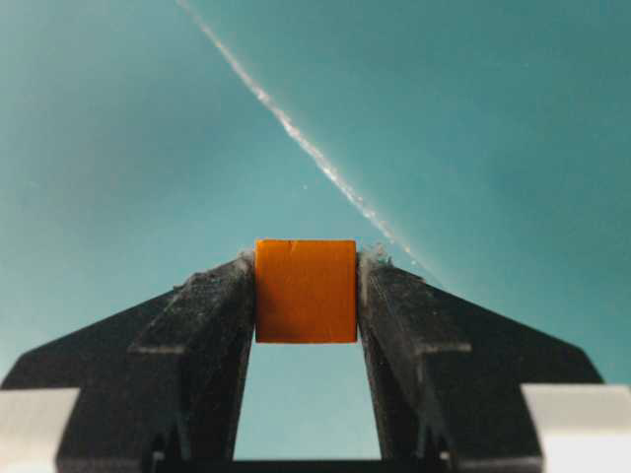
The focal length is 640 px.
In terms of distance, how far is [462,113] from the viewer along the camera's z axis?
12.77 inches

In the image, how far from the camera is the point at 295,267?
14.1 centimetres

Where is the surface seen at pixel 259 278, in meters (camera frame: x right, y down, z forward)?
(-0.011, 0.007, 0.141)

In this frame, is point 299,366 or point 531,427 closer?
point 531,427

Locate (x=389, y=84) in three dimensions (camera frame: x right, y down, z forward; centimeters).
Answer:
(4.0, -8.3, 33.0)

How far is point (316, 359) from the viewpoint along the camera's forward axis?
328 mm

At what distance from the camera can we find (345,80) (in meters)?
0.334

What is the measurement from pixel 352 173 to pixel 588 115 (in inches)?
4.72

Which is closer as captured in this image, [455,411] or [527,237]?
[455,411]

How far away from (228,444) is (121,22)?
0.945ft

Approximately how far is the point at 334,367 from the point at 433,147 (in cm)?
12.3

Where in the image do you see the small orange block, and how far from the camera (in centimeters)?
(307, 290), 14.0 centimeters

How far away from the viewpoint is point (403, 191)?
33.2 cm

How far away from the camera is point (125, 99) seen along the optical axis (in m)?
0.342

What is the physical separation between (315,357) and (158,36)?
0.190m

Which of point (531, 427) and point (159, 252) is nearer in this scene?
point (531, 427)

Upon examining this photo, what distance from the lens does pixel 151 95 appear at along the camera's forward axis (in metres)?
0.342

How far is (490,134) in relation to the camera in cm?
32.3
